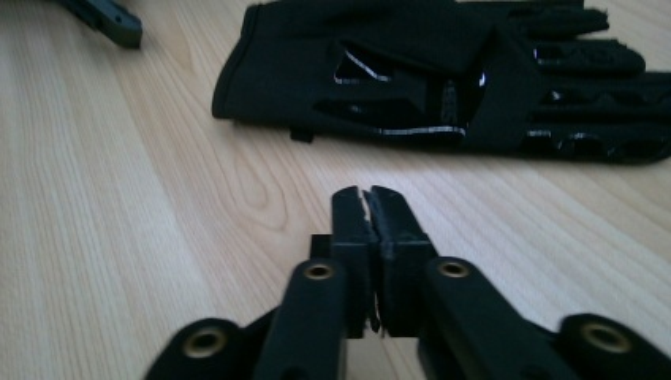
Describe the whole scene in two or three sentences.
A black glove with glossy patches lies across the top of a pale wood-grain surface. The closed black jaws of a gripper reach in from the bottom, with brass-coloured rings at their joints. Part of another dark object is visible in the upper left corner.
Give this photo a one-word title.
Glove
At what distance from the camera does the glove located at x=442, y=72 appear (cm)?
15.6
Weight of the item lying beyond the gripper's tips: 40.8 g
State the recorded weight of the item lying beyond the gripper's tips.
40.8 g
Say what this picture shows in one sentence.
A black robotic gripper with closed jaws points toward a black glove lying on a light wood-grain surface.
